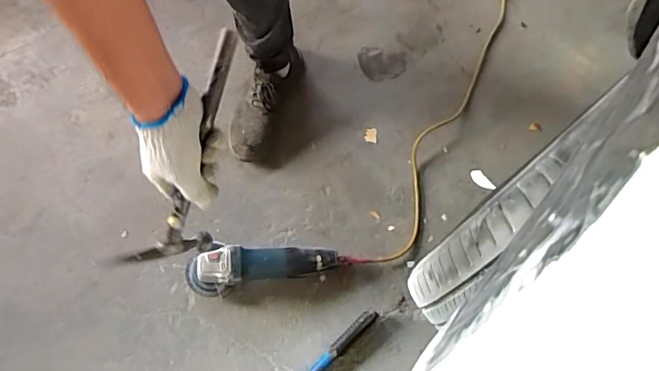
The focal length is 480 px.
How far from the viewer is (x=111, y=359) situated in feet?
2.92

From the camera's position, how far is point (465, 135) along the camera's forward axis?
3.329 ft

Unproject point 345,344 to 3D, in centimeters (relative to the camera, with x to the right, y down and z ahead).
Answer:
(2.8, 29.0, 87.9)

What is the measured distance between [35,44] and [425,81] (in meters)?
0.87

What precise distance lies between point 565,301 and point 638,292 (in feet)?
0.24

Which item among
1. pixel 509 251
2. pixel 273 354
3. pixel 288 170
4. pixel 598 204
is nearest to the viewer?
pixel 598 204

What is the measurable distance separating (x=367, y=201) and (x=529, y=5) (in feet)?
1.98

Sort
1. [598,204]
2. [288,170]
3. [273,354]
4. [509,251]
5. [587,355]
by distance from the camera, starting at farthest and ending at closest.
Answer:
[288,170], [273,354], [587,355], [509,251], [598,204]

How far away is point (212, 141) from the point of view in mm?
477

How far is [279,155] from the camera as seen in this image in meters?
0.98

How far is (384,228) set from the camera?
96.1 centimetres

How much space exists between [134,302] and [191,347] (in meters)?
0.14

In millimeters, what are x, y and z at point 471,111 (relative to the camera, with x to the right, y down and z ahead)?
(304, -159, 1031)

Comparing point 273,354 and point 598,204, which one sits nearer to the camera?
point 598,204

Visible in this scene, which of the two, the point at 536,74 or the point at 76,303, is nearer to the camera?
the point at 76,303

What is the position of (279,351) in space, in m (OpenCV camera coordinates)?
(-0.092, 0.308, 0.892)

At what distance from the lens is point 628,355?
1.598ft

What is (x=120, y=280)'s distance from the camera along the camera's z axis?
36.13 inches

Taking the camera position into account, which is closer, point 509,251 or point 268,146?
point 509,251

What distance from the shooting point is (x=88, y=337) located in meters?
0.91

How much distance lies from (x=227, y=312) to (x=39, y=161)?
1.660 ft

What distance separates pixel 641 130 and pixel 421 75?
30.81 inches

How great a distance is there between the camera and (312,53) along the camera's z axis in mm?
1068
